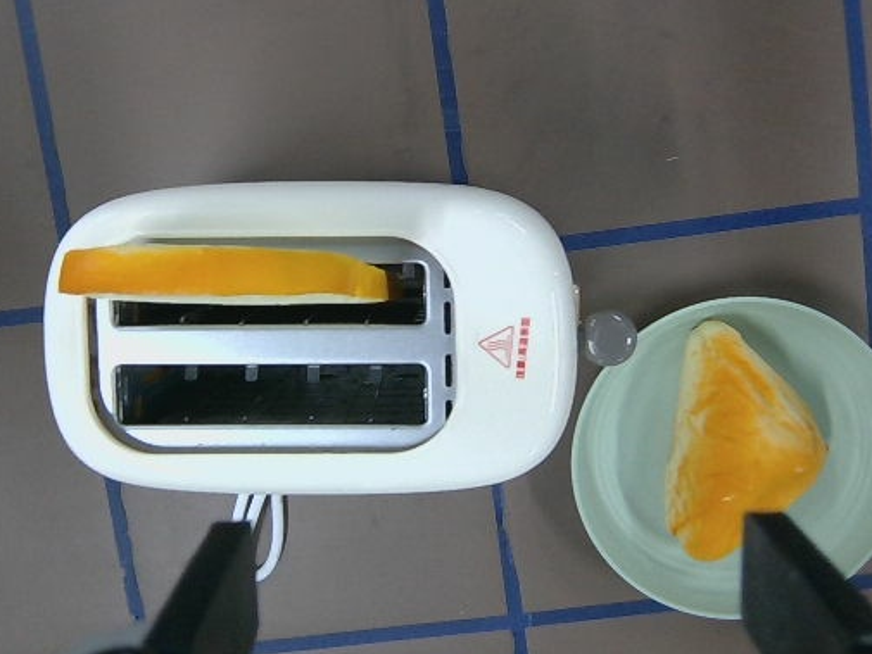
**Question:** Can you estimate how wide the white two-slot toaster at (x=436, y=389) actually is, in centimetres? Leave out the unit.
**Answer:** 12.7

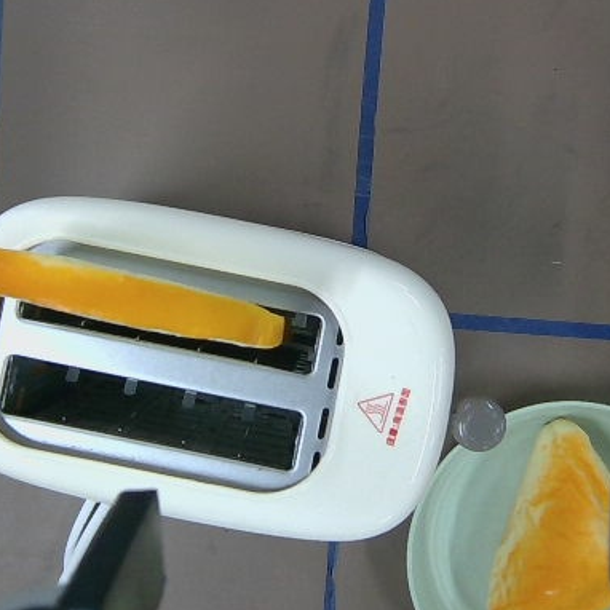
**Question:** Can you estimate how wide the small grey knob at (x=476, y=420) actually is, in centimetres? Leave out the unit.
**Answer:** 2.4

